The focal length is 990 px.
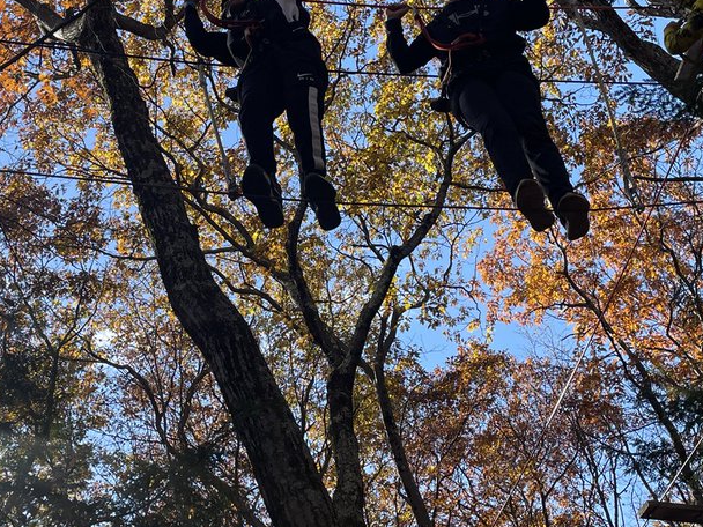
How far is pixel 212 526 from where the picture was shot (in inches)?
300

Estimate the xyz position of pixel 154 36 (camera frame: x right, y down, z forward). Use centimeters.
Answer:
(-167, -192, 812)

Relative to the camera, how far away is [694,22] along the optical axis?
16.5 ft

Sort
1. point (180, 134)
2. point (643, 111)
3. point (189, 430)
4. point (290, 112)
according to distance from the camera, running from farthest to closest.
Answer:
point (189, 430) → point (180, 134) → point (290, 112) → point (643, 111)

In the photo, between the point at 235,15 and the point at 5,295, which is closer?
the point at 235,15

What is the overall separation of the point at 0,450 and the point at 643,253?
1141cm

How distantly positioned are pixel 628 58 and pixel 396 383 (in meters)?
9.97

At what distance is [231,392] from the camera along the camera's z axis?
5688mm

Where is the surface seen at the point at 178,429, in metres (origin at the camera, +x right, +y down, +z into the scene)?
(-2.80, 2.66, 16.09)

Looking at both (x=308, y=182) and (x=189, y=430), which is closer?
(x=308, y=182)

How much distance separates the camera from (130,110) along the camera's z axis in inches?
269

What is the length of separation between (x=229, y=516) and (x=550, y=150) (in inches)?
172

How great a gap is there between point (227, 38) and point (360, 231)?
7.75m

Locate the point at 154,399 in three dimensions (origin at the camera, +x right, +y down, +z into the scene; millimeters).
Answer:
(-3101, 2117, 15553)

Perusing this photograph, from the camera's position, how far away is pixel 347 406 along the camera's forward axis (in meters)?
9.28

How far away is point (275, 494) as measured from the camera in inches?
215

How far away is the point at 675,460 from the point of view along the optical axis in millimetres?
13056

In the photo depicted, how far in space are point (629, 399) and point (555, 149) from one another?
10.8 meters

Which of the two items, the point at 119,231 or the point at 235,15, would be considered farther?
the point at 119,231

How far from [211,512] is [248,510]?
3100 mm

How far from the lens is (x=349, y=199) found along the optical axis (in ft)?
42.4

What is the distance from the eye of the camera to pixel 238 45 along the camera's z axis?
619 cm

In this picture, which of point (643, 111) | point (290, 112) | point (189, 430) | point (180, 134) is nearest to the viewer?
point (643, 111)
